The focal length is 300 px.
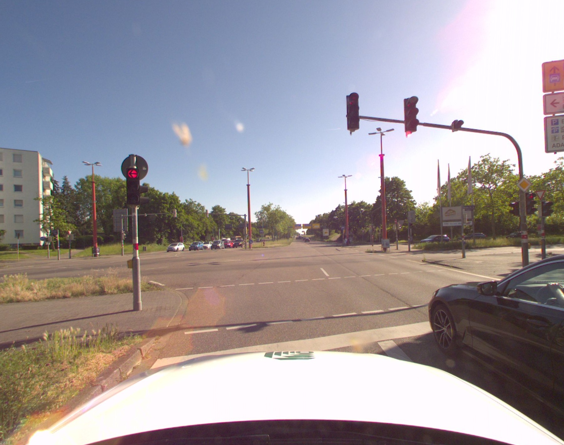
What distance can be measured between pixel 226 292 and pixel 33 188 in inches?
2625

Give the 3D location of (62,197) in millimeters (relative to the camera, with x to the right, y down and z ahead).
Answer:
(-56429, -6071, 78794)

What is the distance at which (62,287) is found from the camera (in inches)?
377

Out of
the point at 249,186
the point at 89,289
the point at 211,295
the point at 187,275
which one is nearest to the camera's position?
the point at 211,295

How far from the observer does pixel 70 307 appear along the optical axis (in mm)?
7342

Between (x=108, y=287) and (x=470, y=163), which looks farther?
(x=470, y=163)

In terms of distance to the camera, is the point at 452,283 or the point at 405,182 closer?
the point at 452,283

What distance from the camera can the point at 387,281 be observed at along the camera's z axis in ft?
34.2

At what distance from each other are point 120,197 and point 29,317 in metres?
79.2

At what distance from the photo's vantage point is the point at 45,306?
7.51 metres

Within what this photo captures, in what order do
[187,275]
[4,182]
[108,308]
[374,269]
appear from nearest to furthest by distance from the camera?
1. [108,308]
2. [187,275]
3. [374,269]
4. [4,182]

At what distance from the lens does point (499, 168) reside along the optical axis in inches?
1370

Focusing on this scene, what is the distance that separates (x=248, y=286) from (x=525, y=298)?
8035 mm

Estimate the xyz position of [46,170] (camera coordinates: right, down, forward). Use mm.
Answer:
(-46961, -10073, 61347)

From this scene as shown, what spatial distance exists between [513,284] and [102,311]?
24.6ft

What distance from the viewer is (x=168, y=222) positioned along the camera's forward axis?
71.2 metres

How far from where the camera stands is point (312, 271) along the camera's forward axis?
13.8 metres

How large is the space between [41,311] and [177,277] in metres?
5.79

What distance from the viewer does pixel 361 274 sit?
12400 millimetres

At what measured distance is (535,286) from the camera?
9.52 ft

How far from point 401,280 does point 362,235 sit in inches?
2754

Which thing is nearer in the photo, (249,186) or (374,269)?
(374,269)

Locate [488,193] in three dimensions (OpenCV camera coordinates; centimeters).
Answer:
(2576, -349, 3762)
